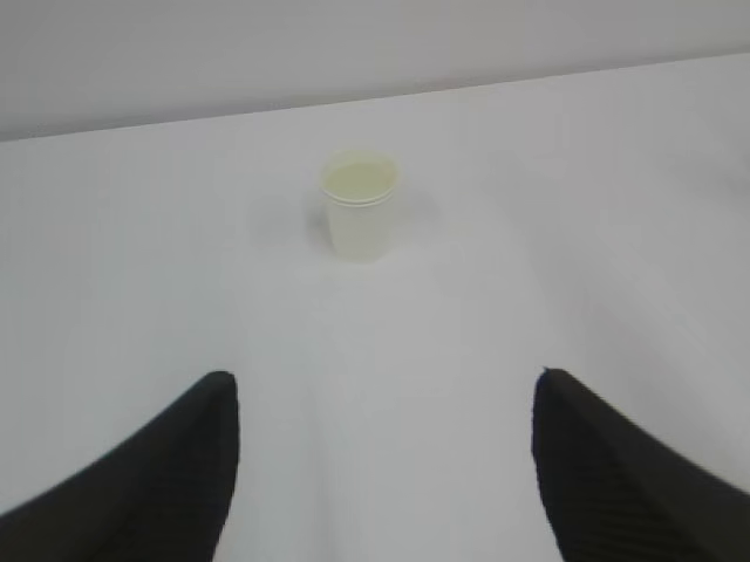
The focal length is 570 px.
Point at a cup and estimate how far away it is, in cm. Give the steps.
Pixel: (360, 178)
Opposite edges: (349, 260), (363, 150)
Size in pixels = sqrt((363 - 349)^2 + (260 - 150)^2) = 111 px
Physical size ≈ 9.2 cm
Distance from the camera = focal length * physical size / size in pixels = 570 * 9.2 / 111 = 47.2 cm
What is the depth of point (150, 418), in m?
0.388
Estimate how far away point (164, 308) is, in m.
0.454
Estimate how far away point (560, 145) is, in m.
0.609
